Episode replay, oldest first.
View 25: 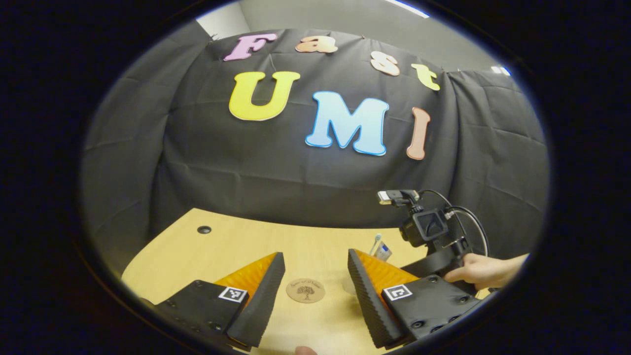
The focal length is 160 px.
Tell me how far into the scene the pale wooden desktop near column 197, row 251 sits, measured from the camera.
about 35.5 centimetres

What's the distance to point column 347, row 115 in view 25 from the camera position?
about 76.3 centimetres

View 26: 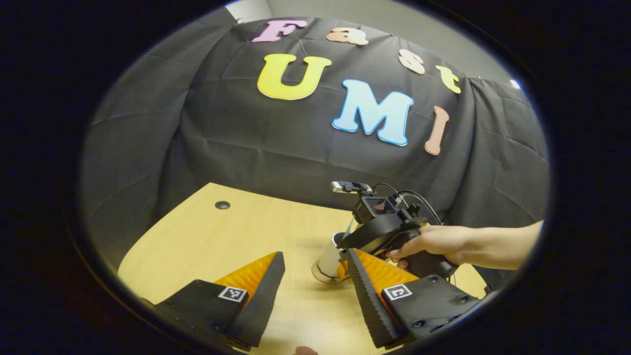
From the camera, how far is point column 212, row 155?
about 75.0 centimetres

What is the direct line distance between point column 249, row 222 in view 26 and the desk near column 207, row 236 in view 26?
about 16.4 centimetres

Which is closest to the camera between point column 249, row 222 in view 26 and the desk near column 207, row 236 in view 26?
the desk near column 207, row 236 in view 26

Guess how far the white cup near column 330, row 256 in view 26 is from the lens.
about 31.8 centimetres

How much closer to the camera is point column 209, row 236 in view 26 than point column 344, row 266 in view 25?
10.0 centimetres

